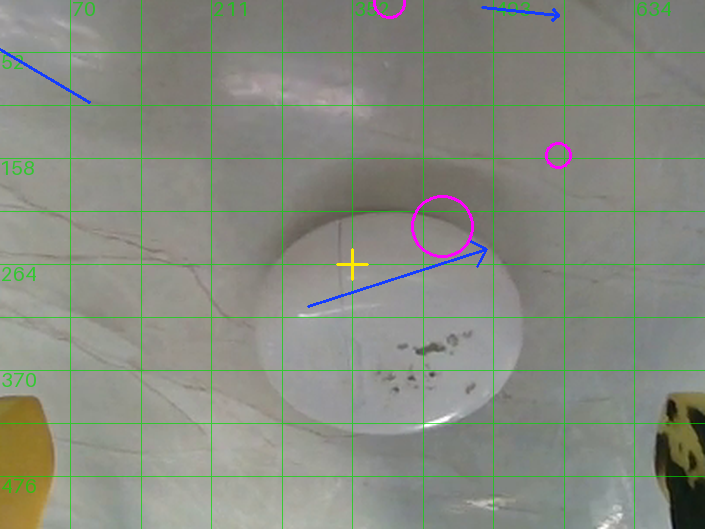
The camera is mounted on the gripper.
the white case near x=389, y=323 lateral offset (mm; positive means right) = 7
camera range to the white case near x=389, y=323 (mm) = 117
